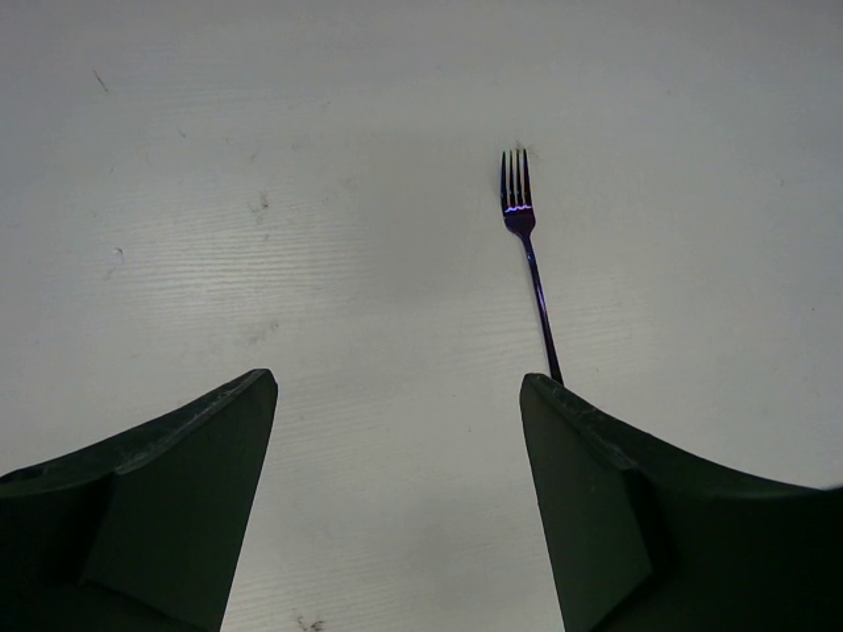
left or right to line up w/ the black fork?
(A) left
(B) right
B
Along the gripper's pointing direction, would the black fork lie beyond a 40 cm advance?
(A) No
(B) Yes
A
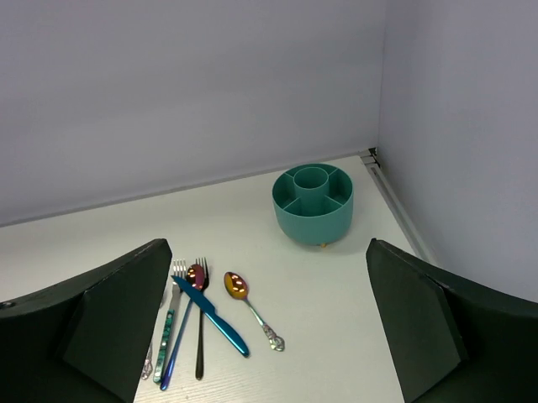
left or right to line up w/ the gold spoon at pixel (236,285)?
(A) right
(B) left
B
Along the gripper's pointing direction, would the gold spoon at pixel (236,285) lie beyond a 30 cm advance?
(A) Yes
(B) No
B
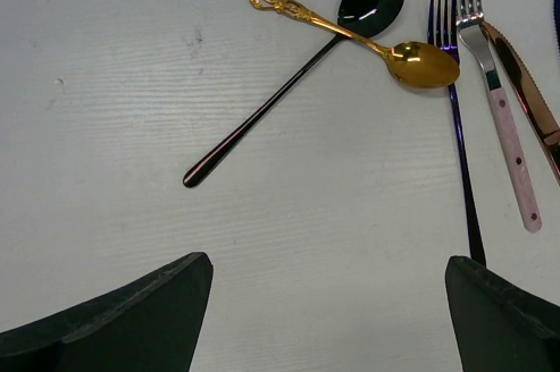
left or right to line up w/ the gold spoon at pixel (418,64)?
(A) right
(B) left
A
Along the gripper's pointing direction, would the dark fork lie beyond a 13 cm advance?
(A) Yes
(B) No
A
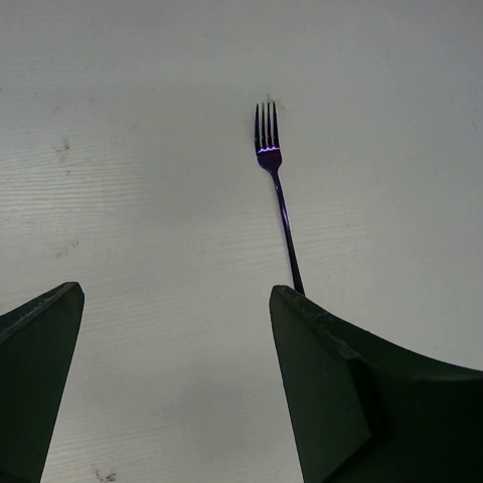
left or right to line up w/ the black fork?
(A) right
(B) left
A
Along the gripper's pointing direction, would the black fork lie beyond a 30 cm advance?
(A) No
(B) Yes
A
